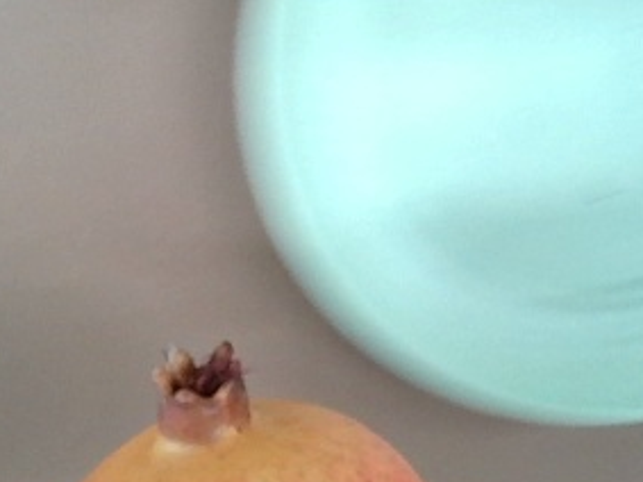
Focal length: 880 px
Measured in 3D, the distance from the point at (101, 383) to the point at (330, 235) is 10.5 centimeters.
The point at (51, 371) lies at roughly 31.2 centimeters from the camera.
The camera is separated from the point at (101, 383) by 31.4 centimeters.
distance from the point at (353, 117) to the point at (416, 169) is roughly 2.8 centimeters
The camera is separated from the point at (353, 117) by 27.0 centimeters.
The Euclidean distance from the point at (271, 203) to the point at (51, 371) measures 10.3 centimeters.
